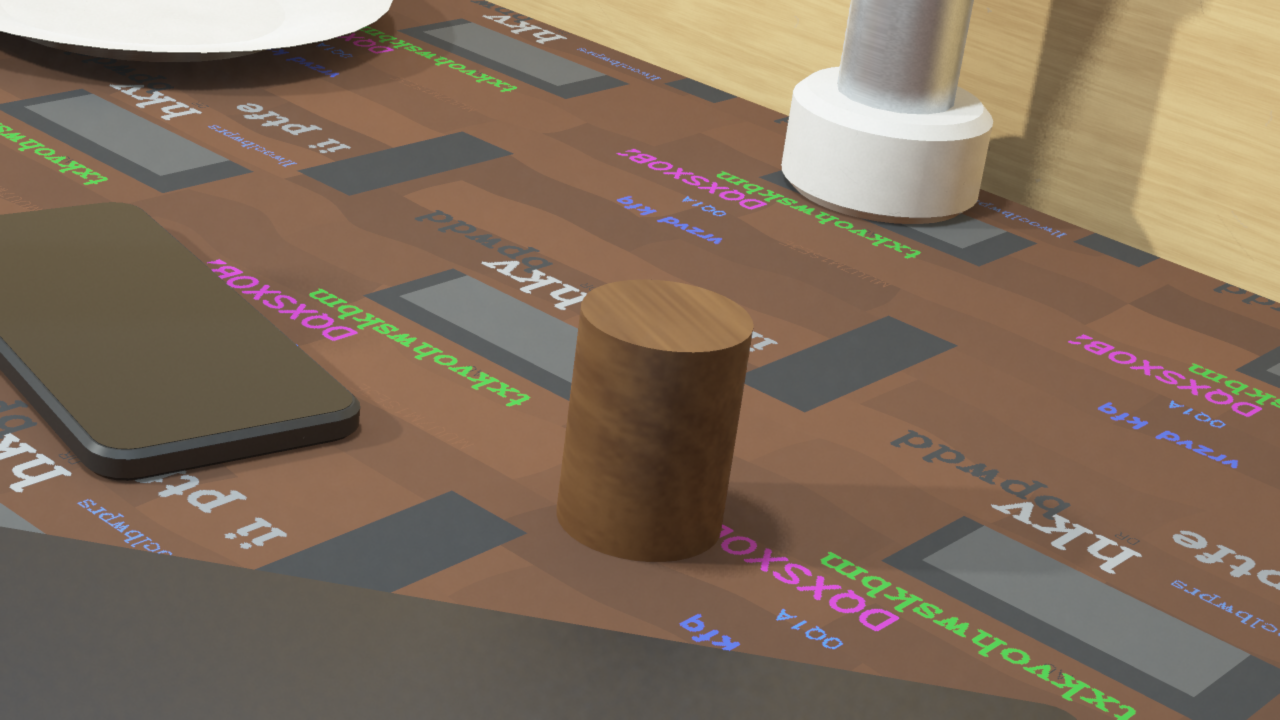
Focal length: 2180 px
<question>Find the distance between the cylinder located at (652, 419) and the camera. Answer in centimeters. Round it. Answer in JSON.</question>
<answer>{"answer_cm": 49}</answer>
<question>Tell me the distance between the camera and the spot at (240, 545). Answer in centimeters. Round it. Answer in JSON.</question>
<answer>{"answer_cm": 49}</answer>
<question>If I'm looking through this camera, how far away is the phone located at (150, 349) in centimeters? Round it. Answer in JSON.</question>
<answer>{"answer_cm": 55}</answer>
<question>Estimate depth: the spot at (652, 374). Answer in centimeters. Round it. Answer in JSON.</question>
<answer>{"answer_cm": 48}</answer>
<question>Depth to the spot at (1241, 555), please. Answer in centimeters. Round it. Answer in JSON.</question>
<answer>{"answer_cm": 54}</answer>
<question>How far does the spot at (286, 673) lie from the point of view of this shot in centimeters? Round it. Answer in JSON.</question>
<answer>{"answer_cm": 42}</answer>
<question>Let me know the depth of the spot at (584, 330). Answer in centimeters. Round it. Answer in JSON.</question>
<answer>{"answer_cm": 49}</answer>
<question>Find the distance between the cylinder located at (652, 419) and the spot at (286, 673). Answer in centimeters. Round it. Answer in JSON.</question>
<answer>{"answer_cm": 11}</answer>
